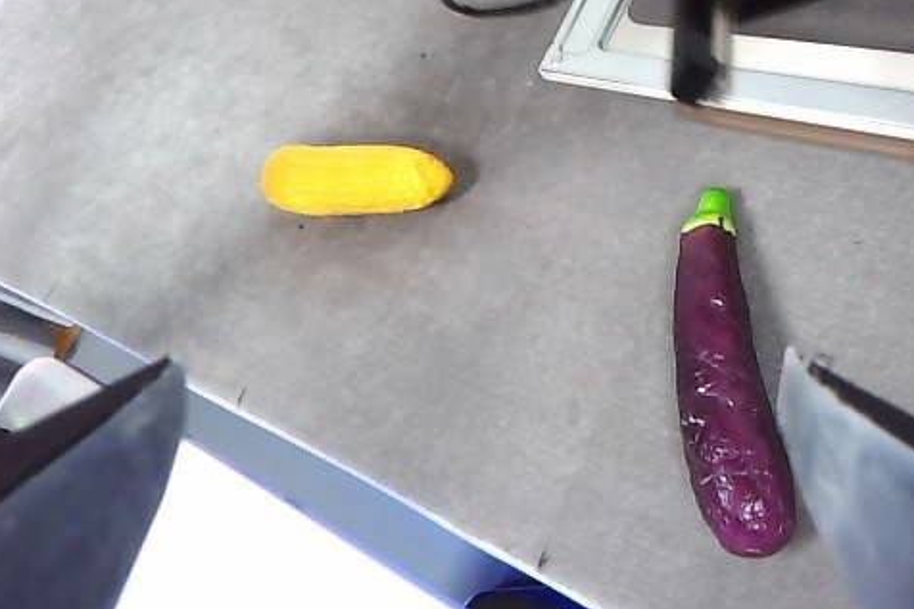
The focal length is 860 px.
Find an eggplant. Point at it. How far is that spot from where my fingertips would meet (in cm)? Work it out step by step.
Where the fingertips would meet: pixel (502, 418), depth ≈ 12.3 cm
Eggplant: pixel (734, 448), depth ≈ 34.6 cm
Ahead = object depth − fingertip depth = 34.6 − 12.3 = 22.3 cm
Right of the fingertips ≈ 9.4 cm
Down from the fingertips ≈ 6.5 cm
Total distance = √(ahead² + right² + down²) = √(22.3² + 9.4² + 6.5²) = 25.1 cm
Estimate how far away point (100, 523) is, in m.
0.10
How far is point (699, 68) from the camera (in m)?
0.27
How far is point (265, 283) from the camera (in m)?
0.55
